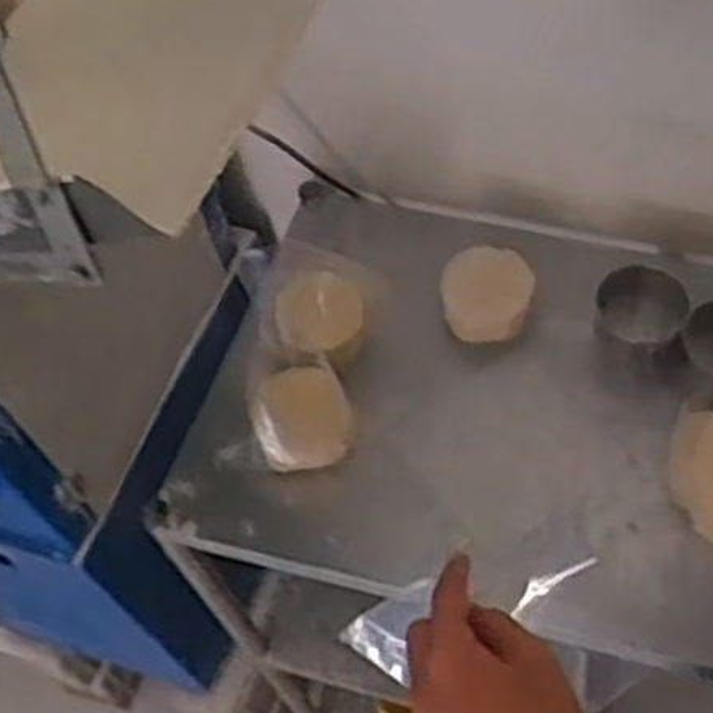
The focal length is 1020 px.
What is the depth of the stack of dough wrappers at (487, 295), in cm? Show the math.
Edge pixels: (487, 245), (487, 344)
Physical size ≈ 9.2 cm
Apparent size = 344 - 245 = 99 px
Depth = focal length · physical size / apparent size = 1020 · 9.2 / 99 = 94.8 cm
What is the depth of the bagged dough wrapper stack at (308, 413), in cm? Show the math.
Edge pixels: (302, 366), (302, 471)
Physical size ≈ 9.1 cm
Apparent size = 471 - 366 = 105 px
Depth = focal length · physical size / apparent size = 1020 · 9.1 / 105 = 88.4 cm
